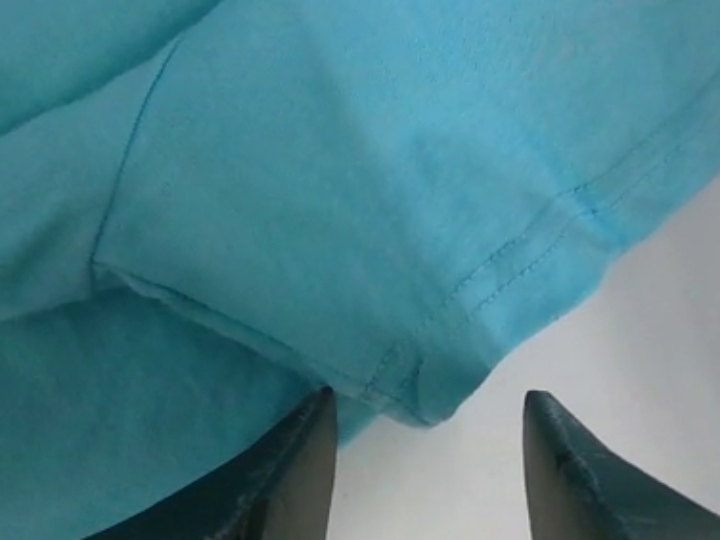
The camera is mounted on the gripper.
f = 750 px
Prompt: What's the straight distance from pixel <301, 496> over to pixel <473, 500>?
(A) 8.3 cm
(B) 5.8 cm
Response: A

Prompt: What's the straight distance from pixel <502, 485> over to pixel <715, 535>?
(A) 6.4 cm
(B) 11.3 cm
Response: B

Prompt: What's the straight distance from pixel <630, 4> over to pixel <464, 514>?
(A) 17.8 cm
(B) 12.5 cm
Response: B

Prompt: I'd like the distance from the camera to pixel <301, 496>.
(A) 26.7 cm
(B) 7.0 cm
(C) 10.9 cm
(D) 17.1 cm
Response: C

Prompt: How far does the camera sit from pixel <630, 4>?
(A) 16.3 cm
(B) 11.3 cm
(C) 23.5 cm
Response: A

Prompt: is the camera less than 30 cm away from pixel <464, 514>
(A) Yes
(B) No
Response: A

